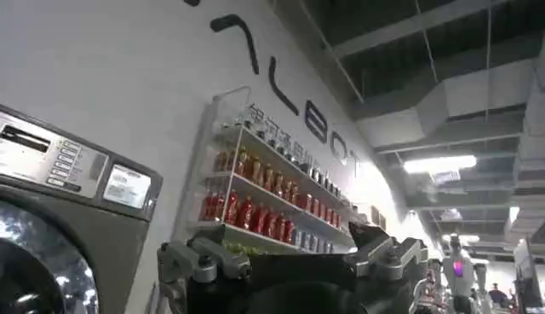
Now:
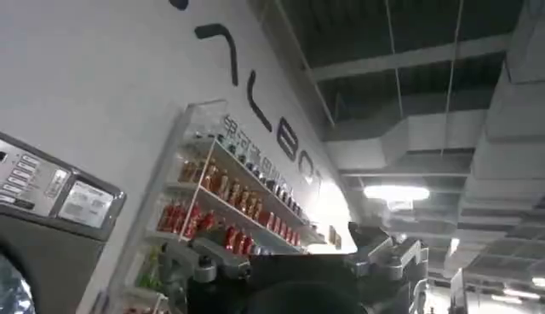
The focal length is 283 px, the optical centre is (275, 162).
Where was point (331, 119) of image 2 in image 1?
[359, 96]
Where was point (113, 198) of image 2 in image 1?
[151, 180]
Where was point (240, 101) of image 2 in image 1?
[263, 88]
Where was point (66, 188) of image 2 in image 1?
[107, 171]
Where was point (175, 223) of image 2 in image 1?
[215, 211]
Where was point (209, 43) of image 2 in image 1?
[225, 35]
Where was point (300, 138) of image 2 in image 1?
[328, 119]
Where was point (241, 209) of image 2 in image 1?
[277, 193]
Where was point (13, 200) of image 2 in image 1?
[62, 183]
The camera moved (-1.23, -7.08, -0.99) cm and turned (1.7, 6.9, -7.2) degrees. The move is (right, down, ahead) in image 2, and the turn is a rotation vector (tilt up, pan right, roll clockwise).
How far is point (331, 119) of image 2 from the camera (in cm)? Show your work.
Same point in image 1: (359, 96)
Lens distortion: small
With the camera's turn undone = (359, 96) rotated by (-1.7, -6.9, 7.2) degrees = (329, 115)
Disparity in y = 115 − 119 = -4 px, too small to triangulate
Depth ≈ 454.9 cm
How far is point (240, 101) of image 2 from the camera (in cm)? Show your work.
Same point in image 1: (263, 88)
Lens distortion: small
With the camera's turn undone = (263, 88) rotated by (-1.7, -6.9, 7.2) degrees = (238, 93)
Disparity in y = 93 − 101 = -8 px, too small to triangulate
Depth ≈ 271.0 cm
